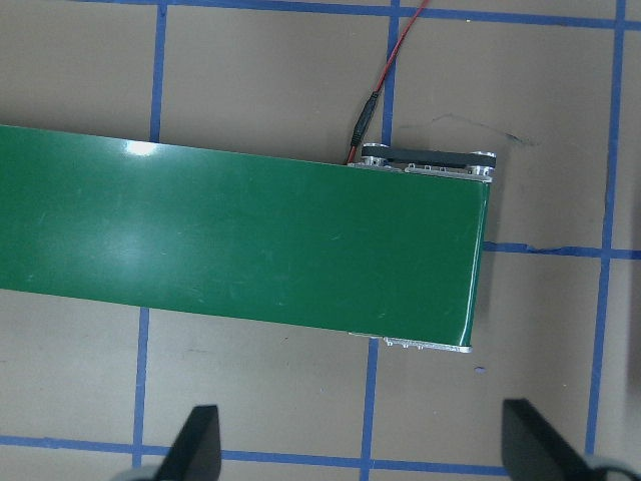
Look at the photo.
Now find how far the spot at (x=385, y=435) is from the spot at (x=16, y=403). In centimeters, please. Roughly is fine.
Estimated: 40 cm.

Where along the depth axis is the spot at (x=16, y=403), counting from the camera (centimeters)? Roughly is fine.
49 cm.

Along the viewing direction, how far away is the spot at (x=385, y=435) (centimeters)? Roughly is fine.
About 49 cm.

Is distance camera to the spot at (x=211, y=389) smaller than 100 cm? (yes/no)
yes

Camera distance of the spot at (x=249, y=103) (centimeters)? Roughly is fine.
48 cm.

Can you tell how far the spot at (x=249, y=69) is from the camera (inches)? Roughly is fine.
Roughly 19 in.

